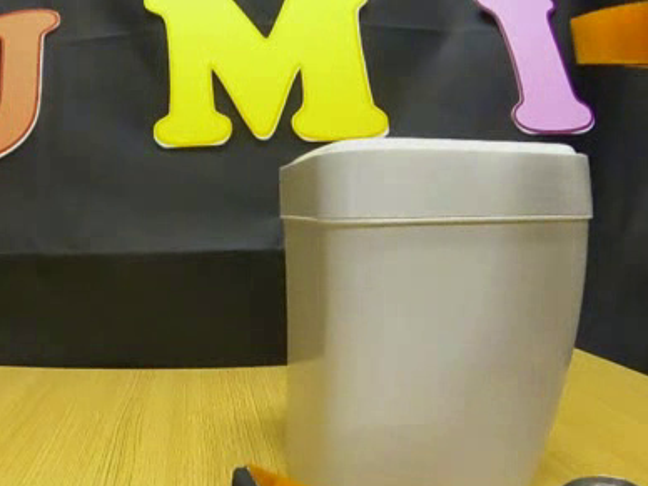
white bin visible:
True.
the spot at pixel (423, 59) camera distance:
0.754m.
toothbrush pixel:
Toothbrush not found.
